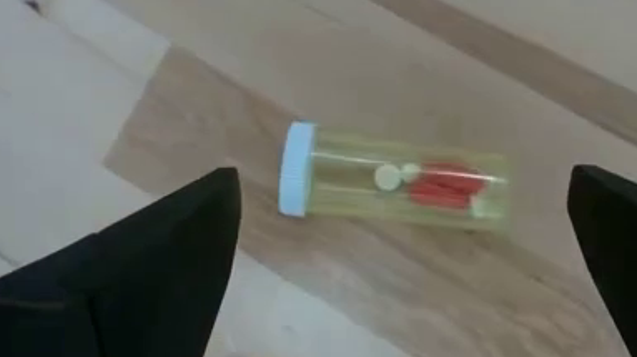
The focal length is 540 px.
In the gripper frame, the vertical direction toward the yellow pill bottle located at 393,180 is down.
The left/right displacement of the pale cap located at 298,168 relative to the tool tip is 0.028 m to the left.
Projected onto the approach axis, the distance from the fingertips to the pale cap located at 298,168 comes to 0.038 m.
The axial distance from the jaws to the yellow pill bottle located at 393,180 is 0.054 m.
